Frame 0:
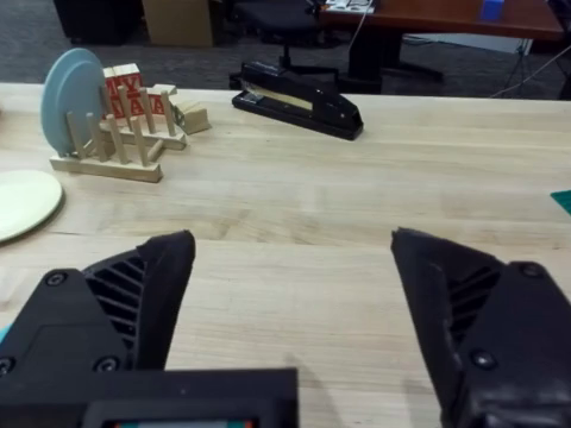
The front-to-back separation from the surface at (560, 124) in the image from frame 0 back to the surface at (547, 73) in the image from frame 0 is 207.3 centimetres.
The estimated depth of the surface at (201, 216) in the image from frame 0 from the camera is 43.1 centimetres.
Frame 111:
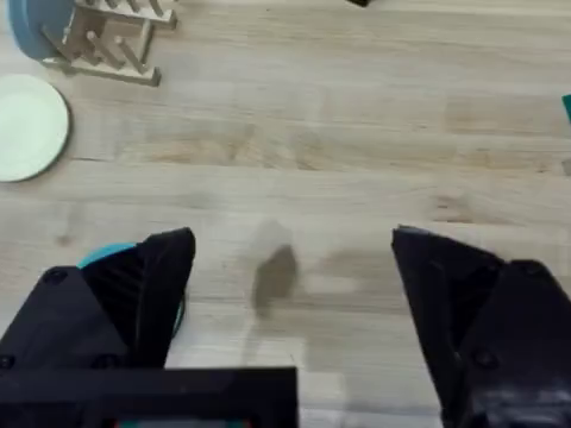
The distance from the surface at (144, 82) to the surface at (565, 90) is 43.2 centimetres.
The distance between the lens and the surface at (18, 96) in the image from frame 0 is 63.0 centimetres.
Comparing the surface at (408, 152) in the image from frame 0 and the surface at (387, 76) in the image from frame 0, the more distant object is the surface at (387, 76) in the image from frame 0.
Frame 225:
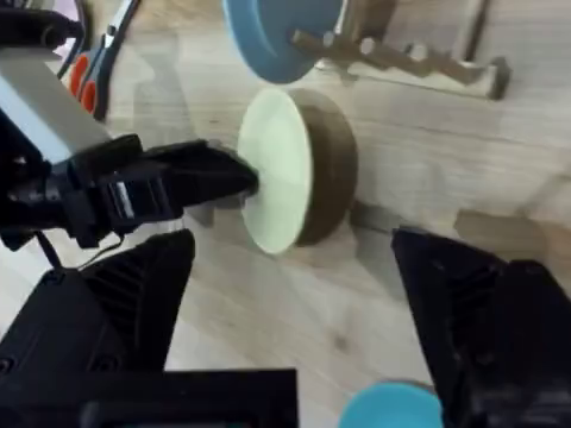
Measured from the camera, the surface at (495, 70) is 21.1 centimetres away.
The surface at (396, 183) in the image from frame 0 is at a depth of 46.9 centimetres.
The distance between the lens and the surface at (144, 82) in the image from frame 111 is 45.2 centimetres.
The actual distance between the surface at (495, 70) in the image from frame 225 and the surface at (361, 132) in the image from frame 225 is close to 9.0 centimetres.
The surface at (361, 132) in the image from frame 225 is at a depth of 28.2 centimetres.
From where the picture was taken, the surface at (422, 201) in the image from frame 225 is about 25.7 centimetres away.
